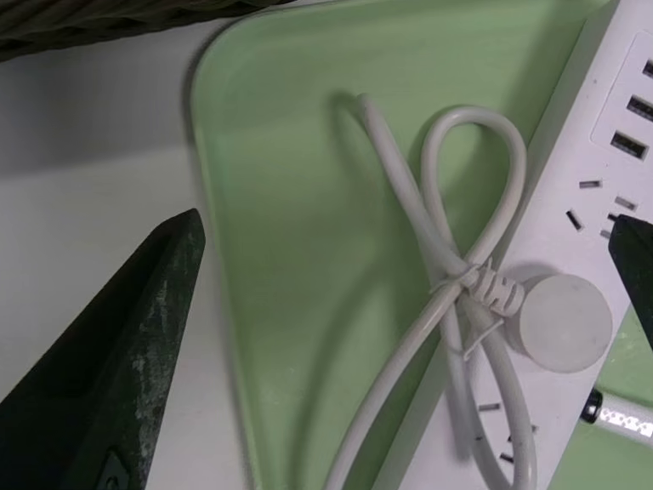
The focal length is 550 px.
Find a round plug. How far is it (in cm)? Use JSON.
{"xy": [564, 322], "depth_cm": 17.3}
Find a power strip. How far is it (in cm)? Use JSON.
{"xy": [569, 260], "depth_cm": 18.8}
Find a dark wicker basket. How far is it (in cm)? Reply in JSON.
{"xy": [100, 6], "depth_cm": 12.7}
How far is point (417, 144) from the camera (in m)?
0.221
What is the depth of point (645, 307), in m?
0.109
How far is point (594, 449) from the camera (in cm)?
21.7
